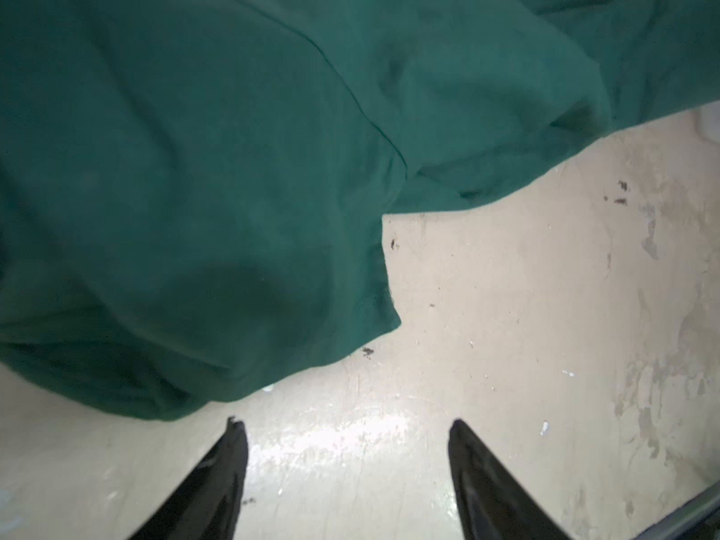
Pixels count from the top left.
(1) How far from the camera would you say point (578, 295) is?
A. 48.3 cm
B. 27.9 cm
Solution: B
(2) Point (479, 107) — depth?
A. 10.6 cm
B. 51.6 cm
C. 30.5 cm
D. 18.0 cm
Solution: D
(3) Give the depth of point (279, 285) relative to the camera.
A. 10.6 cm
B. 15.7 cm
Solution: A
